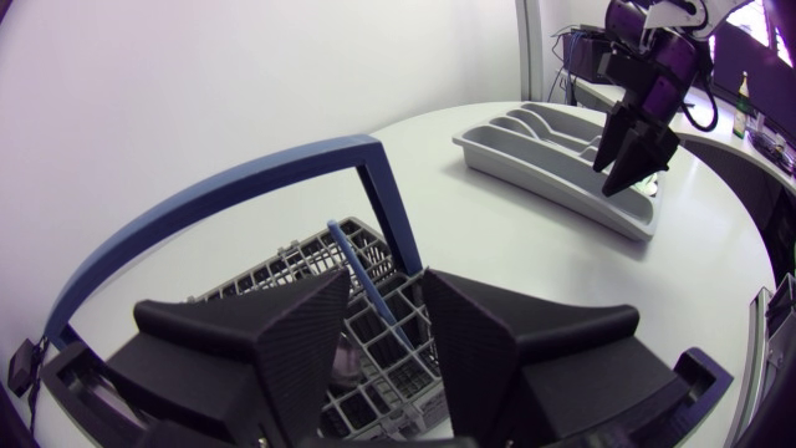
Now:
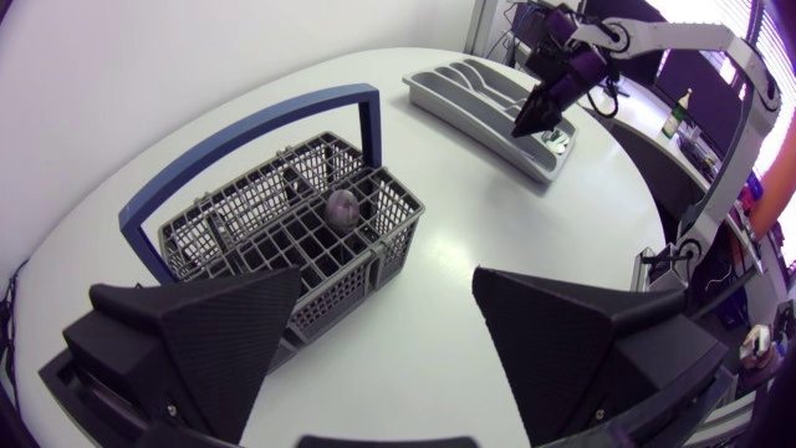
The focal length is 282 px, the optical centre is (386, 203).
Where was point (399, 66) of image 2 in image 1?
[449, 127]
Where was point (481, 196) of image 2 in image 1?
[567, 276]
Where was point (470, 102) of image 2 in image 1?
[537, 153]
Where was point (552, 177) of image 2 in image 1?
[651, 230]
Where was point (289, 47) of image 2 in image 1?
[327, 122]
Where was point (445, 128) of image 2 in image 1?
[513, 192]
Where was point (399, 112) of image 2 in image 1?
[457, 182]
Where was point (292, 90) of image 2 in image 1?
hidden
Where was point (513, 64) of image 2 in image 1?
[575, 103]
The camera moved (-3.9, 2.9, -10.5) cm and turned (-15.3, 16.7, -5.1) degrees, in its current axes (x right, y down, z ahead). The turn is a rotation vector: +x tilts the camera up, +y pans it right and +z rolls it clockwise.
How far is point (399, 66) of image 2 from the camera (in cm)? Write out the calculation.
In image 1: (449, 127)
Lens distortion: too large to triangulate
Depth ≈ 71.1 cm
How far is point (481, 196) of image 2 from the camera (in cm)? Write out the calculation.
In image 1: (567, 276)
Lens distortion: too large to triangulate
Depth ≈ 42.7 cm
